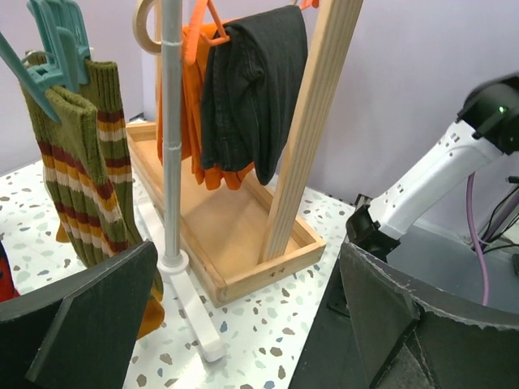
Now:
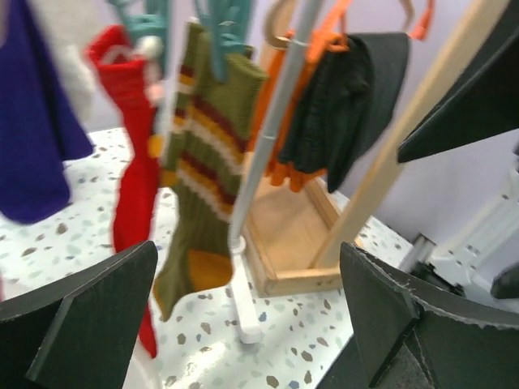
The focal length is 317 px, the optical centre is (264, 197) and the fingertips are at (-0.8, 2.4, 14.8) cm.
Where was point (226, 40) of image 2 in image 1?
[43, 73]
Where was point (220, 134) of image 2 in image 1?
[83, 179]
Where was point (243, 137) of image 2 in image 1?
[97, 182]
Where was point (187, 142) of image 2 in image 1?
[58, 193]
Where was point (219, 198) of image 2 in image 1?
[108, 248]
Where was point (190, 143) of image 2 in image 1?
[62, 194]
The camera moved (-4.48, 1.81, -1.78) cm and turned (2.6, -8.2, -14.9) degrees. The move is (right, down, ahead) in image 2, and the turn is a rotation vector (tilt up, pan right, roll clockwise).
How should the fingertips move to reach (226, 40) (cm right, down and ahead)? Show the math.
Same point in image 1: (43, 73)
Lens distortion: small
With the camera's turn undone = (43, 73) rotated by (-2.6, 8.2, 14.9) degrees = (140, 56)
Parallax in x = 140 - 226 = -86 px
Pixels from centre = 140 - 264 = -124 px
Depth = (focal length × move right - pixels from centre × move ahead) / parallax = (317 × (-4.48) - (-124) × (-1.78)) / (-86) = (-1420.16 - 220.72) / (-86) = -1640.88 / (-86) = 19.1 cm
Right of the camera = (x - centre x) × depth / focal length = (226 - 264) × 19.1 / 317 = -2.3 cm
Down from the camera = (y - centre y) × depth / focal length = (40 - 197) × 19.1 / 317 = -9.5 cm
From the fingertips = (right, down, depth) - fingertips = (-2.3, -9.5, 19.1) - (-0.8, 2.4, 14.8) = (-1.5, -11.9, 4.3) cm
Would closing now pinch that exact spot? no
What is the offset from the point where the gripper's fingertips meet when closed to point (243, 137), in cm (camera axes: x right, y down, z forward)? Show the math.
Same point in image 1: (97, 182)
Lens distortion: small
With the camera's turn undone = (97, 182) rotated by (-2.6, 8.2, 14.9) degrees = (158, 163)
Parallax in x = 158 - 243 = -85 px
Pixels from centre = 158 - 264 = -106 px
Depth = (focal length × move right - pixels from centre × move ahead) / parallax = (317 × (-4.48) - (-106) × (-1.78)) / (-85) = (-1420.16 - 188.68) / (-85) = -1608.84 / (-85) = 18.9 cm
Right of the camera = (x - centre x) × depth / focal length = (243 - 264) × 18.9 / 317 = -1.3 cm
Down from the camera = (y - centre y) × depth / focal length = (137 - 197) × 18.9 / 317 = -3.6 cm
From the fingertips = (right, down, depth) - fingertips = (-1.3, -3.6, 18.9) - (-0.8, 2.4, 14.8) = (-0.5, -6.0, 4.1) cm
Would closing now pinch that exact spot? no
